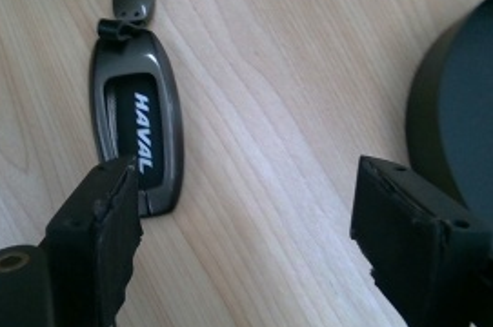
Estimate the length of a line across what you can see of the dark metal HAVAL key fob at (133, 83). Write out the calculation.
Real size ≈ 3.9 cm
Edge pixels: (90, 89), (174, 79)
Size in pixels = √((174 - 90)² + (89 - 79)²) = 85 px
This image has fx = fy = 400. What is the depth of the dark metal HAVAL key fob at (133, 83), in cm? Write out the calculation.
Depth = focal length × real size / size in pixels = 400 × 3.9 / 85 = 18.4 cm
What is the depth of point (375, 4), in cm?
20.8
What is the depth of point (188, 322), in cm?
18.6
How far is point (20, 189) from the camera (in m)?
0.19
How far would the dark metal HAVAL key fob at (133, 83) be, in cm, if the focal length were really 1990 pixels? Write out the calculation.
Depth = focal length × real size / size in pixels = 1990 × 3.9 / 85 = 91.3 cm
